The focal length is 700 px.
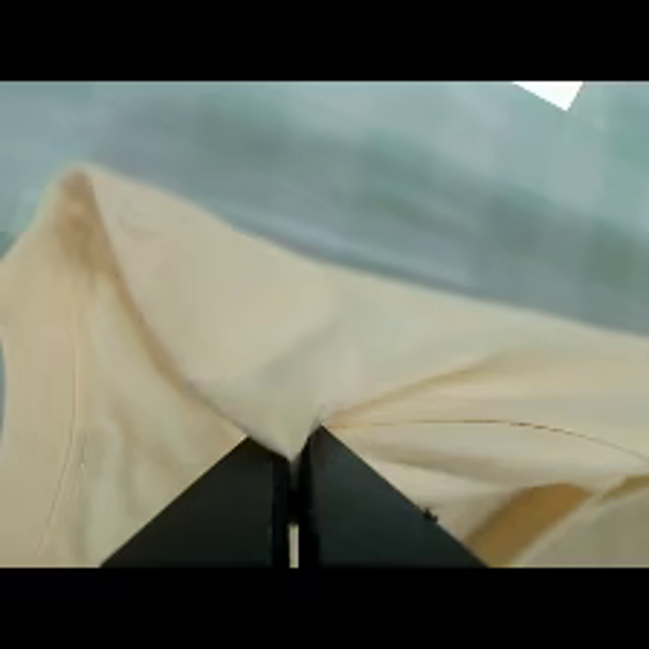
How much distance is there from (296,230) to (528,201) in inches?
5.46

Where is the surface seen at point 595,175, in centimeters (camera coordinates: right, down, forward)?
(16.2, -8.9, 38.4)

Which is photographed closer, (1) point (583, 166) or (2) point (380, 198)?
(2) point (380, 198)

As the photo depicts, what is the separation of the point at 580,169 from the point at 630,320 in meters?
0.10

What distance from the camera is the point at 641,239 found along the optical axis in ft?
1.33

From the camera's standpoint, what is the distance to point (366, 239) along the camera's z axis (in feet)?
1.03

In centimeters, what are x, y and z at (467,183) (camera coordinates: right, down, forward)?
(8.1, -7.4, 34.1)

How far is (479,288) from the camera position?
1.148 feet

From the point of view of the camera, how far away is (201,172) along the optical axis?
27.3 cm

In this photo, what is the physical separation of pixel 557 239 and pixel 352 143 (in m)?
0.14

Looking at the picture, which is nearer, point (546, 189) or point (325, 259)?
point (325, 259)

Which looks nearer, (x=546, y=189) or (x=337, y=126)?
(x=337, y=126)

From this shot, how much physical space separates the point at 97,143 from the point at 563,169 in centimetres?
24.5

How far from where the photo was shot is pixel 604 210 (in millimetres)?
389

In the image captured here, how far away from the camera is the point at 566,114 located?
0.37 m

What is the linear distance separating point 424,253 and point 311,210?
6.4cm

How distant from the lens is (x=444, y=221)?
0.34 metres

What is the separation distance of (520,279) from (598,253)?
0.06 meters

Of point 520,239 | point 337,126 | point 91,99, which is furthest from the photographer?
point 520,239

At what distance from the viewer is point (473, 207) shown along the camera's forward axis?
343 millimetres

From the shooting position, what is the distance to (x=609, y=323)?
0.40 metres

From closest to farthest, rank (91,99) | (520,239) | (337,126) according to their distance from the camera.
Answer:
(91,99), (337,126), (520,239)

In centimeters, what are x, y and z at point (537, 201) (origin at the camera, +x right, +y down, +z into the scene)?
(12.3, -7.0, 36.4)
